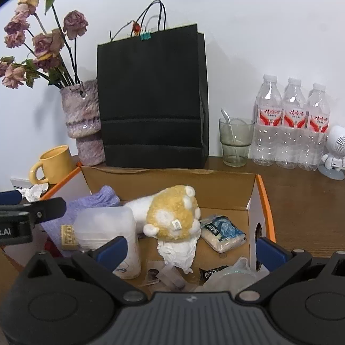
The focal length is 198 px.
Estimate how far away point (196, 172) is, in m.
0.307
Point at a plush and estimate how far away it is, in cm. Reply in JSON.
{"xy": [174, 213], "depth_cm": 20.9}
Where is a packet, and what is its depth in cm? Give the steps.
Pixel: (222, 233)
Edge pixels: (209, 245), (231, 222)
Apparent span = √((231 - 209)² + (245 - 222)²) = 32 px
Physical span ≈ 4.4 cm
Distance from the camera = focal length × physical span / apparent span = 198 × 4.4 / 32 = 27.2 cm
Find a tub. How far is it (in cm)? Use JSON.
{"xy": [107, 233], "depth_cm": 18.4}
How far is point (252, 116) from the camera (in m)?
0.468
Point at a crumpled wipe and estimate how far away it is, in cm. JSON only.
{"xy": [177, 251], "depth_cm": 23.0}
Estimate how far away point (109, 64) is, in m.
0.356
